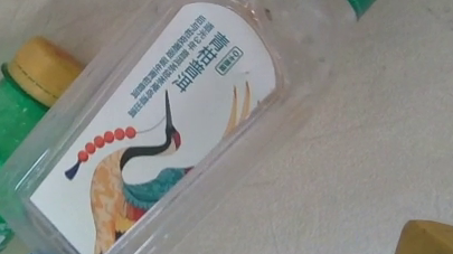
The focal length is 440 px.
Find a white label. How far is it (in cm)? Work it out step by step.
Location: (205, 74)
Opposite edges: (56, 228), (249, 26)
Span in pixels = sqrt((249 - 56)^2 + (228 - 26)^2) = 279 px
Real span ≈ 7.6 cm
Distance from the camera = focal length * real span / span in pixels = 440 * 7.6 / 279 = 12.0 cm
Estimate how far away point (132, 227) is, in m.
0.12
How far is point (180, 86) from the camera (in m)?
0.11
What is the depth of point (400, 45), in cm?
15.3
